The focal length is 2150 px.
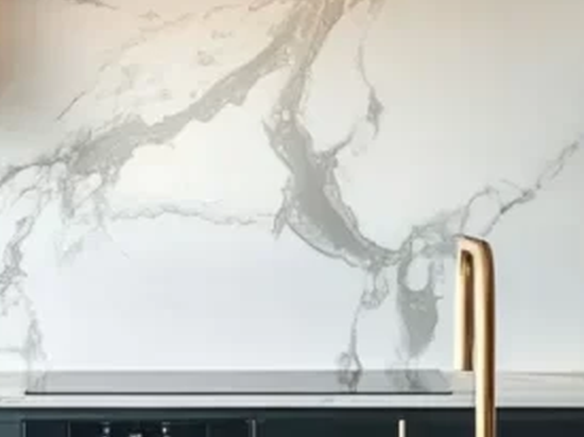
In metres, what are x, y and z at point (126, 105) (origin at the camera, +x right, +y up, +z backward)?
(-0.36, 0.24, -4.61)

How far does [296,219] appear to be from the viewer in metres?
4.63

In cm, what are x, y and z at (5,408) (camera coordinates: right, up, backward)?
(-55, -36, -410)

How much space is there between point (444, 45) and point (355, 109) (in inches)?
9.2

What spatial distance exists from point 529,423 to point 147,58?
1.17 m

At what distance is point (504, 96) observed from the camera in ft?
15.1

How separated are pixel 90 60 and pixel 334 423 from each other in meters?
1.03

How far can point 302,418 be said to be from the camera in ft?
13.4

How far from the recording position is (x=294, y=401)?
4.10 m

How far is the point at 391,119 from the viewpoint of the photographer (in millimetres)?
4614

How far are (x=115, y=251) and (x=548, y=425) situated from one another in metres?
1.07

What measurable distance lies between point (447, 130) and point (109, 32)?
75 cm

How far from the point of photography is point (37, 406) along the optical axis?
4.09m

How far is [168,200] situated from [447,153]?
607 mm

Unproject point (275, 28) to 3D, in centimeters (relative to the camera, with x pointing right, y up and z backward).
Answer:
(-4, 41, -461)

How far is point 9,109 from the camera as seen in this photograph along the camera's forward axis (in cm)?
461

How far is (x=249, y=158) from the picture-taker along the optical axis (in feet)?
15.2

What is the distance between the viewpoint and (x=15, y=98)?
15.1 feet
